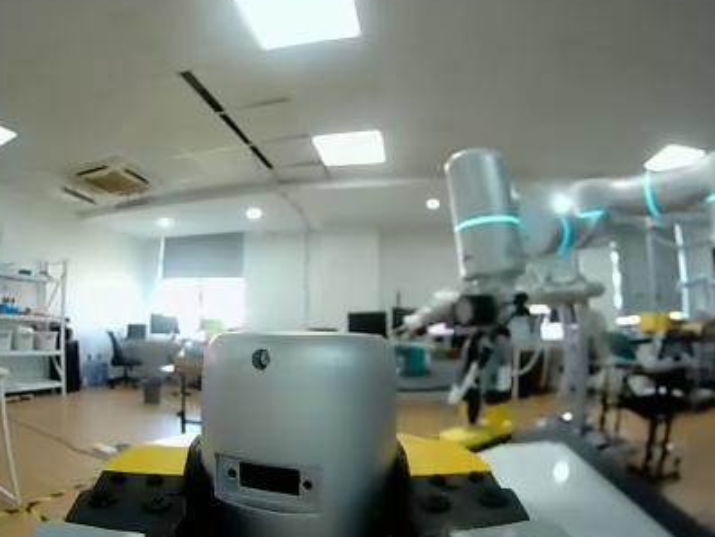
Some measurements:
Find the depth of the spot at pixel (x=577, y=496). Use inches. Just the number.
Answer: 16.2
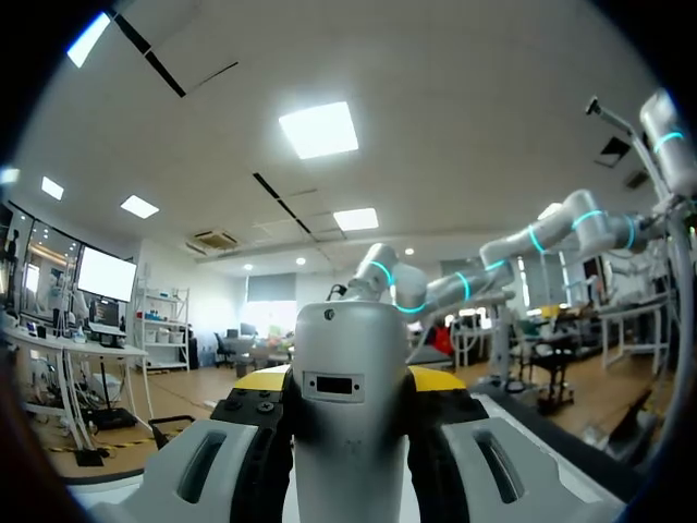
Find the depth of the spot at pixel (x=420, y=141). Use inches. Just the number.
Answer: 76.0
